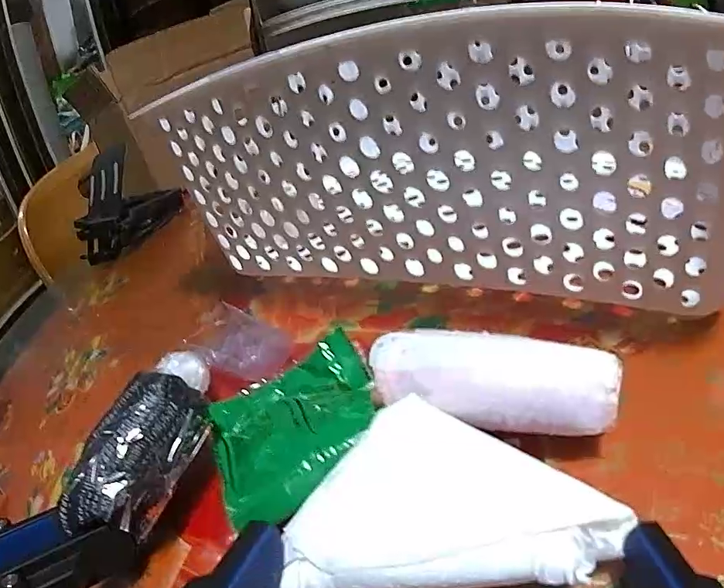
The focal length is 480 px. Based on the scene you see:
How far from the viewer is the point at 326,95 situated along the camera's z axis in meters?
0.165

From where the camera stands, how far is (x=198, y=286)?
1.036 ft

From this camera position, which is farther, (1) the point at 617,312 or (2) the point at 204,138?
(2) the point at 204,138

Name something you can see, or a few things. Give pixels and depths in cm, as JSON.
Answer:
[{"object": "folded white cloth", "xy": [451, 514], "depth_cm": 10.4}, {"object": "white roll", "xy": [497, 391], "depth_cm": 13.3}, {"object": "green packet", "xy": [281, 437], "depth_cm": 15.6}]

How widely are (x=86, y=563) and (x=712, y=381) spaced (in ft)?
0.764

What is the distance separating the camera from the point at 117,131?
0.481 metres

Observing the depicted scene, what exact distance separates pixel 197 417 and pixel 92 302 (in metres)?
0.279

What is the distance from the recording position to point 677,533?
100mm

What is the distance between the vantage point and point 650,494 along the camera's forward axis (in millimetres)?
113

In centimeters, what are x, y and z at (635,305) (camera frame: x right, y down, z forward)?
(10.6, 0.1, 16.4)

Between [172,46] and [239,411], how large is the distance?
0.496 m

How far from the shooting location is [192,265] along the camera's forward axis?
0.348 metres

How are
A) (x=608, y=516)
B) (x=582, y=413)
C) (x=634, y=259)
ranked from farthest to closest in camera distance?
(x=634, y=259), (x=582, y=413), (x=608, y=516)

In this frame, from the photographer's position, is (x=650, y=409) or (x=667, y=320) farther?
(x=667, y=320)

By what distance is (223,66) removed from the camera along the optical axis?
1.795ft

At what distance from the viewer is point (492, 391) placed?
133 millimetres

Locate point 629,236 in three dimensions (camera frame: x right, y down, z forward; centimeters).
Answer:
(9.0, -2.4, 14.6)

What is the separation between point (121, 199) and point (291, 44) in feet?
1.172
